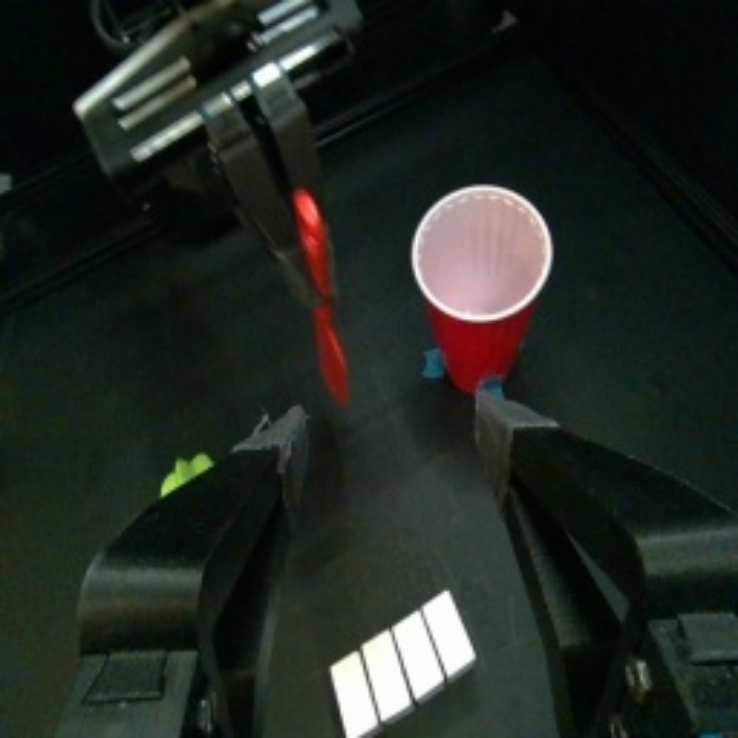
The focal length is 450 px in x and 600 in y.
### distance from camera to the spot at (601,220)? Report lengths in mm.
It's about 461mm away.

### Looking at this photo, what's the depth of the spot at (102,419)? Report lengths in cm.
About 45.0cm.

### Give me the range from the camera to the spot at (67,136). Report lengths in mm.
Close to 647mm.

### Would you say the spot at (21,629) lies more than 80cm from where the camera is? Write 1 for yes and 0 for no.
0

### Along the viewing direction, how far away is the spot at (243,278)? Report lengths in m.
It's about 0.507m away.

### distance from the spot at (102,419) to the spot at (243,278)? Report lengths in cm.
I'd say 18.0cm.

